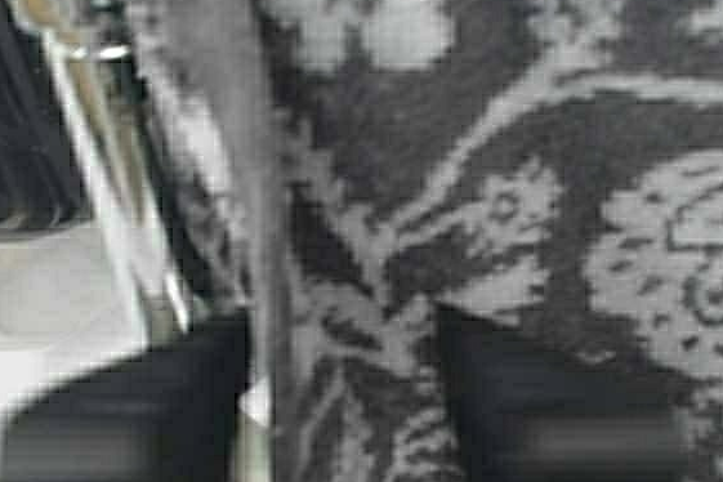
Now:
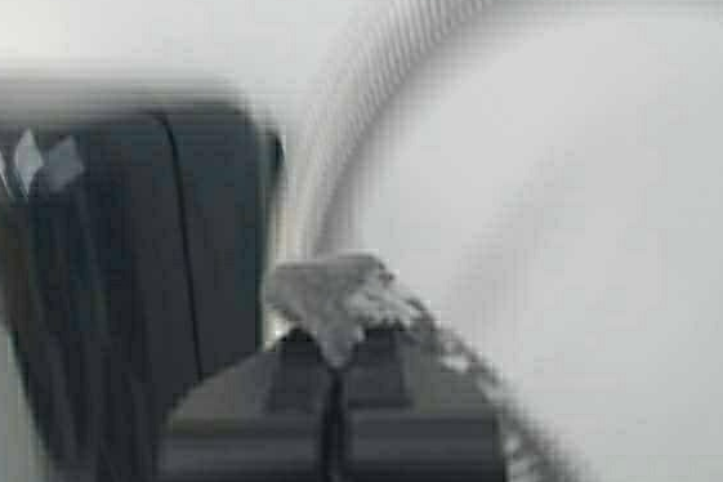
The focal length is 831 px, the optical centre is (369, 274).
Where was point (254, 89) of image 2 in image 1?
out of view
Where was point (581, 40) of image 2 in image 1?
out of view
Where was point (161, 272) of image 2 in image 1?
out of view
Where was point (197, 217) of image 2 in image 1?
out of view
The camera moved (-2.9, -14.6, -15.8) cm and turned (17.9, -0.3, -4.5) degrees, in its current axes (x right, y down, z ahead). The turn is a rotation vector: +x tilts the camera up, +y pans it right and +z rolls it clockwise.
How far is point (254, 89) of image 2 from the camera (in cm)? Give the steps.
Same point in image 1: out of view, so can't triangulate
Depth ≈ 44.1 cm
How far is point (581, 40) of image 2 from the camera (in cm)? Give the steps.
Same point in image 1: out of view, so can't triangulate
Depth ≈ 30.0 cm
